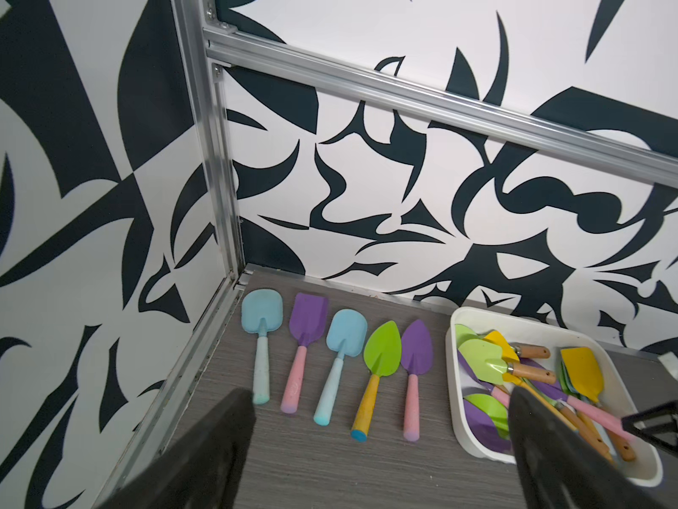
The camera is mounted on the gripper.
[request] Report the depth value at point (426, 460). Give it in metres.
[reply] 0.451 m
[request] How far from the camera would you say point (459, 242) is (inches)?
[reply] 21.8 in
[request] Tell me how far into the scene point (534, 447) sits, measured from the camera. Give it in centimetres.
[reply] 7.5 cm
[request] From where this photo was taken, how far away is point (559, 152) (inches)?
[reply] 14.9 in
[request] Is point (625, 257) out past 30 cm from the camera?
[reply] yes
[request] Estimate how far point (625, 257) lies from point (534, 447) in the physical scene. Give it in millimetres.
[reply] 684 mm
